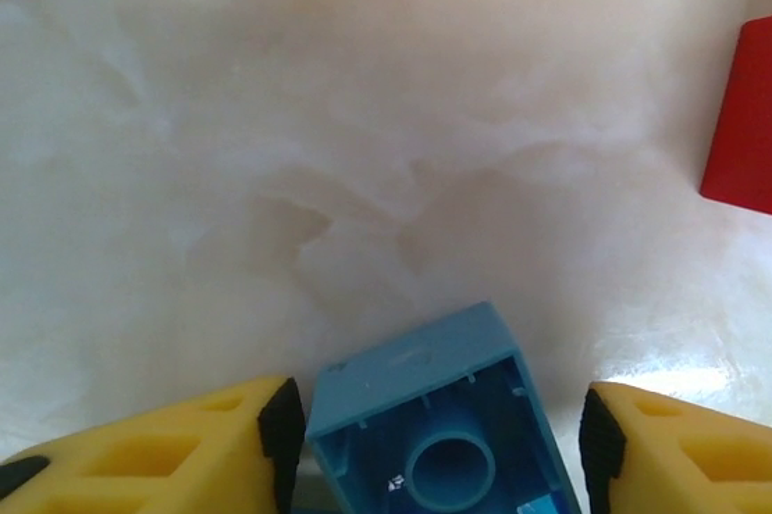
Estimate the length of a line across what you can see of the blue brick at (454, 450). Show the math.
Actual span ≈ 3.1 cm
Edges: (337, 497), (545, 414)
Apparent span = √((545 − 337)² + (497 − 414)²) = 224 px
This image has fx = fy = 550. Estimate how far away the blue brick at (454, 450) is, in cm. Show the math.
Distance from the camera = focal length × actual span ÷ apparent span = 550 × 3.1 ÷ 224 = 7.6 cm
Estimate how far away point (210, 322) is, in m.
0.094
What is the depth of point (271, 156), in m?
0.090
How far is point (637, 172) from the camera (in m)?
0.098
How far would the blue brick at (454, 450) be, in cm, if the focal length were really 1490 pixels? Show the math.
Distance from the camera = focal length × actual span ÷ apparent span = 1490 × 3.1 ÷ 224 = 20.6 cm
